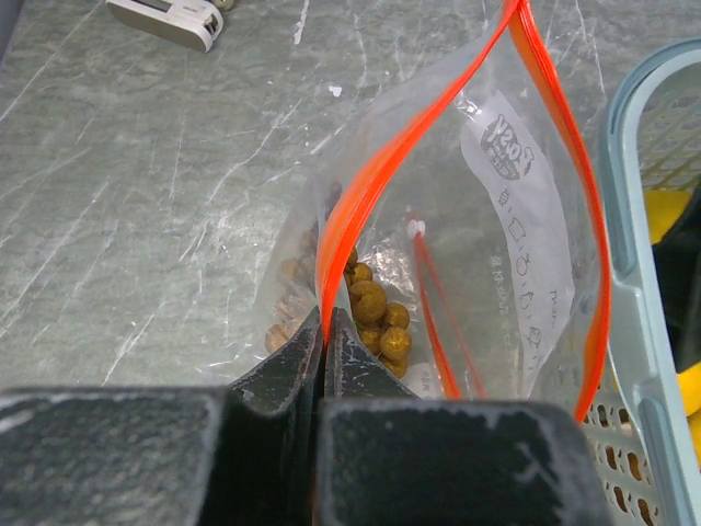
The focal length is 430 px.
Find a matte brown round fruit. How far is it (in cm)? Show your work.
Pixel: (368, 298)
Opposite edges: (365, 280), (372, 323)
Span in pixels = √((372 - 365)² + (323 - 280)²) = 44 px
True span ≈ 2.9 cm
Distance = focal length · true span / span in pixels = 430 · 2.9 / 44 = 28.3 cm
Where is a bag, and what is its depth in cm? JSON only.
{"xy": [458, 189], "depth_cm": 38.4}
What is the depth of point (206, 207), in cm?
37.7
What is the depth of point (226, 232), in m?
0.371
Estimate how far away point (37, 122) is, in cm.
39.4
